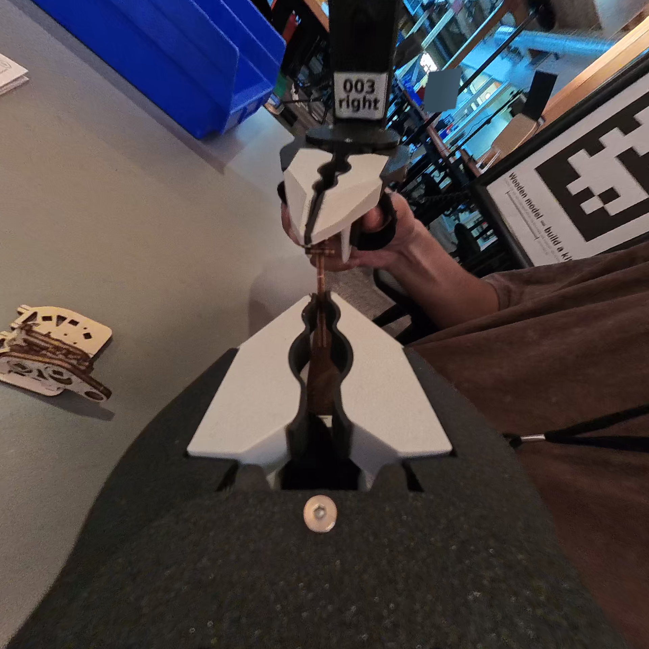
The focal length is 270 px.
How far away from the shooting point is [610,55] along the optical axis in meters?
2.717

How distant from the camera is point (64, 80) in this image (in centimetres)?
23.0

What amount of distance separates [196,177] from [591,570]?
1.383 ft

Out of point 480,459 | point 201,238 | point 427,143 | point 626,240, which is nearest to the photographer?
point 480,459

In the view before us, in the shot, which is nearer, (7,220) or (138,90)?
(7,220)

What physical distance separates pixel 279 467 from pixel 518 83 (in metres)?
7.065

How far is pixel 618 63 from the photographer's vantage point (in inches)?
107.10

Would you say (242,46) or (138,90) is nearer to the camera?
(138,90)

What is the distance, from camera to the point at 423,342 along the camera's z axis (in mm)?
355

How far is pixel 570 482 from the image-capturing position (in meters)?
0.176

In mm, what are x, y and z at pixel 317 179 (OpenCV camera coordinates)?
(-4, -82, 154)

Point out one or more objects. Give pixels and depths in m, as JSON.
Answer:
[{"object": "small crosspiece", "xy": [318, 251], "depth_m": 0.140}, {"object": "desk", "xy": [147, 245], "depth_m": 0.210}]

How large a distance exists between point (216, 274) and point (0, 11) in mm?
269

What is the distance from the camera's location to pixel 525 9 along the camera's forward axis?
4823 mm

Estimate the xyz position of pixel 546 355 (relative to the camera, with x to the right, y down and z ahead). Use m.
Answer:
(0.197, 0.027, 0.242)

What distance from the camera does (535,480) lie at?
18.8cm

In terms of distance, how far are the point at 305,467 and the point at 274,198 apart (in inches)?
12.94

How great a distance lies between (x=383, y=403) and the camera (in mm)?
76
